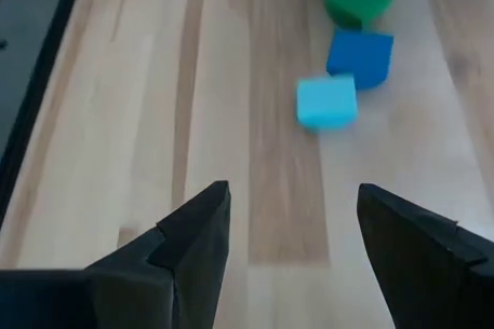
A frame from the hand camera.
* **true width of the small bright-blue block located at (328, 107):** 1.4 inches
